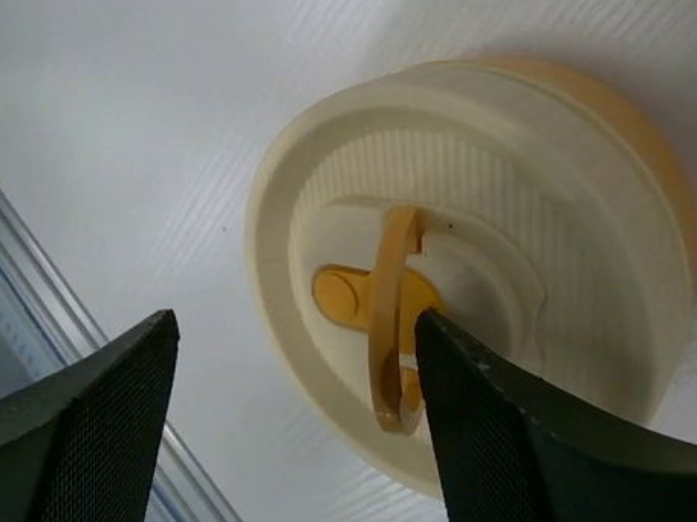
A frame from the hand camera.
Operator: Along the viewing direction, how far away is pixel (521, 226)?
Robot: The camera is 12.8 cm from pixel (521, 226).
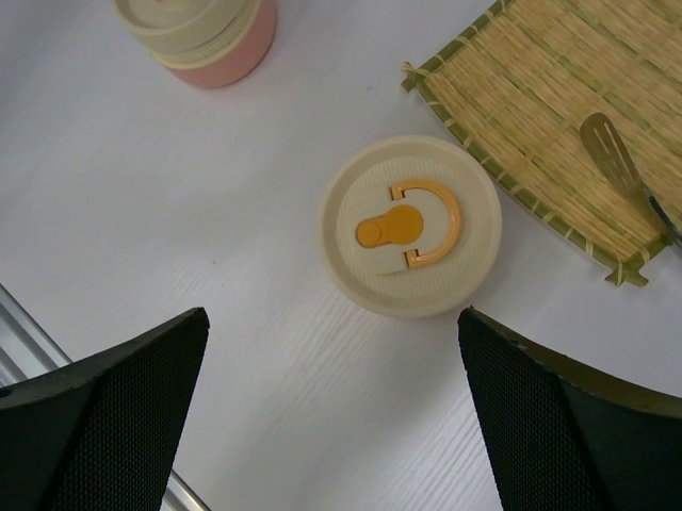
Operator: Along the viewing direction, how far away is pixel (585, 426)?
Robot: The camera is 7.5 cm from pixel (585, 426).
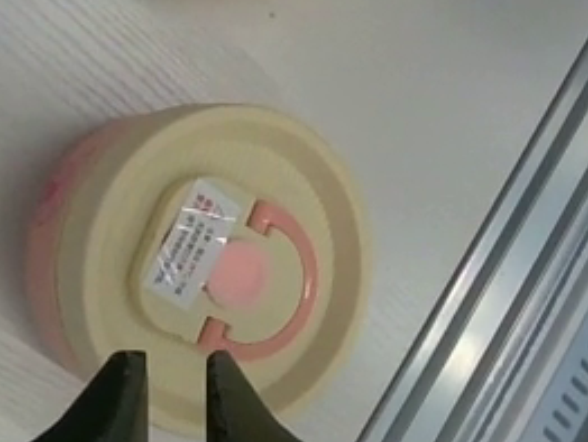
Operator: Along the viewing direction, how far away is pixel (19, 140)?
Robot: The camera is 31.3 cm from pixel (19, 140).
